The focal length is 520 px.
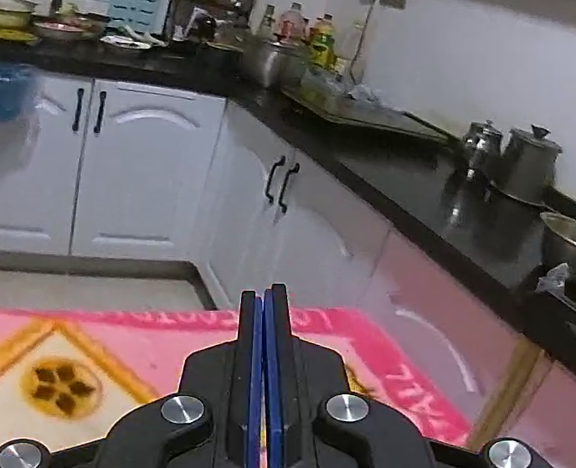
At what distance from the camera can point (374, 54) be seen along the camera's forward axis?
1.79m

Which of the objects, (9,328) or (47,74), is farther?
(47,74)

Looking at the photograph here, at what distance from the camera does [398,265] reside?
88.0cm

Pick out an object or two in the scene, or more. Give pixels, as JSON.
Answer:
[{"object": "dark countertop", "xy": [431, 182]}]

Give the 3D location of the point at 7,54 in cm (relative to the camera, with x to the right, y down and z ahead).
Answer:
(-75.2, -47.4, 118.0)

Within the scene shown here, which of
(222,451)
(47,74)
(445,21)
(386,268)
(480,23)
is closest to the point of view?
(222,451)

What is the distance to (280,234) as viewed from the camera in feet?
4.12

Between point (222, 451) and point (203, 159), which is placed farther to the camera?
point (203, 159)

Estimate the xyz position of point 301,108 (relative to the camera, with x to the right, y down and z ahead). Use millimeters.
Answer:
(39, -338, 1365)

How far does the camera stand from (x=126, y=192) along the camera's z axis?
1.54m

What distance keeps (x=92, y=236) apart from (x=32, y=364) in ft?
3.65

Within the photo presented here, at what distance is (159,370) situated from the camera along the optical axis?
587 millimetres

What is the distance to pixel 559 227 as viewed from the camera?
0.74 m

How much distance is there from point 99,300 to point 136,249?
22.0 centimetres

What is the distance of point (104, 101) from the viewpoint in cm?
137.0

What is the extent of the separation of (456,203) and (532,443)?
1.625 feet

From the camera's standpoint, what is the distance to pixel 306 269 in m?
1.15

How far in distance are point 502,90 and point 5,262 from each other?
5.231 feet
